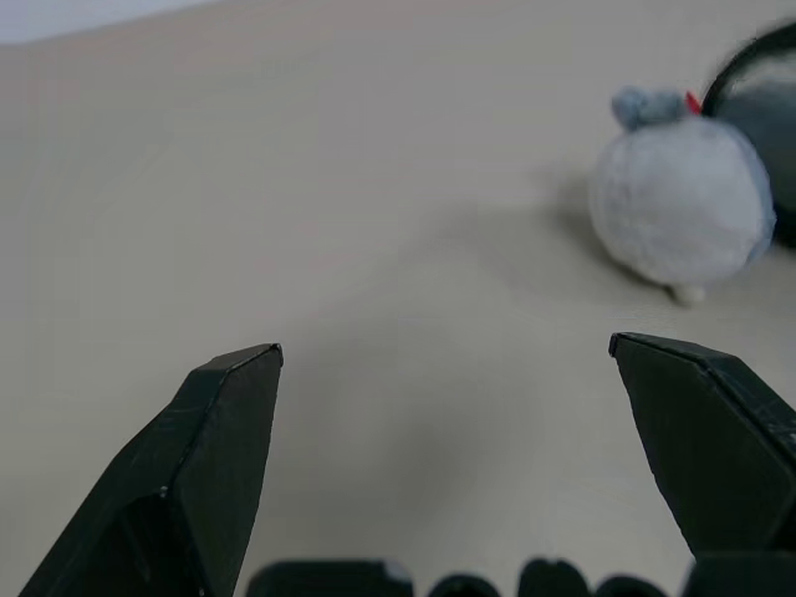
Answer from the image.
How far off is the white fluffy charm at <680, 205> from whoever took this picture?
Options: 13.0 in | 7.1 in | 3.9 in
7.1 in
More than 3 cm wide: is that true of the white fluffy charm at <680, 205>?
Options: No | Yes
Yes
